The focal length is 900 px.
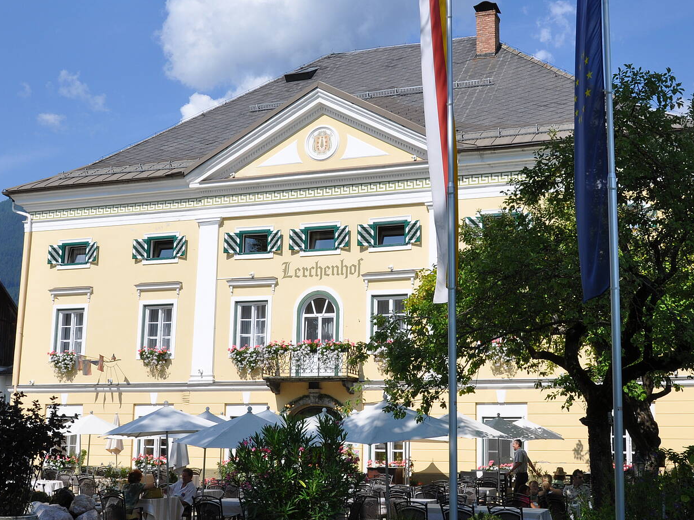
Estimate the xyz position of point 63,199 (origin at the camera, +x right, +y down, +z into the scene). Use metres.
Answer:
(-9.78, -2.09, 31.12)

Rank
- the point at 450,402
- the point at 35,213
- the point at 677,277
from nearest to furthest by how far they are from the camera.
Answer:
the point at 450,402 → the point at 677,277 → the point at 35,213

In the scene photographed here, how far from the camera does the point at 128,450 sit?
2909cm

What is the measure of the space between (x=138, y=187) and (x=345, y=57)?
10.3 meters

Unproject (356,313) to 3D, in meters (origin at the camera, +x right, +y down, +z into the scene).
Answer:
(0.29, 1.58, 26.68)

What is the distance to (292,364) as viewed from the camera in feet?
87.2

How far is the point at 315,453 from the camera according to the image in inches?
393

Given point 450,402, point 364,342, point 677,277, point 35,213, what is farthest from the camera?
point 35,213

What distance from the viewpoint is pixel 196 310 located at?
93.4ft

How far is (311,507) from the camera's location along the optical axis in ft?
31.7

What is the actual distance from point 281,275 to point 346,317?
2.55m

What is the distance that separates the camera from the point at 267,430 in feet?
32.5

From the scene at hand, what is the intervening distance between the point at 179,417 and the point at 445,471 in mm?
9130

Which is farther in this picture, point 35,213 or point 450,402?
point 35,213

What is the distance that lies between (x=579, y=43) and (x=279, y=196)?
19.4 metres

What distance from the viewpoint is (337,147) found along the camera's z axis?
27.8 m

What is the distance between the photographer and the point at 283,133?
28.4 metres

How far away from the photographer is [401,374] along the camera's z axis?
46.3 feet

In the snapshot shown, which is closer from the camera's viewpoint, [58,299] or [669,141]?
[669,141]

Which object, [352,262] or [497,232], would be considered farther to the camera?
[352,262]

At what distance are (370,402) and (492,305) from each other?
13696 mm

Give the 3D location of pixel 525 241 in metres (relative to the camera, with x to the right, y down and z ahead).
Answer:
(2.63, -0.28, 13.20)

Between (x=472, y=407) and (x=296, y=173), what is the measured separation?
8.94 metres
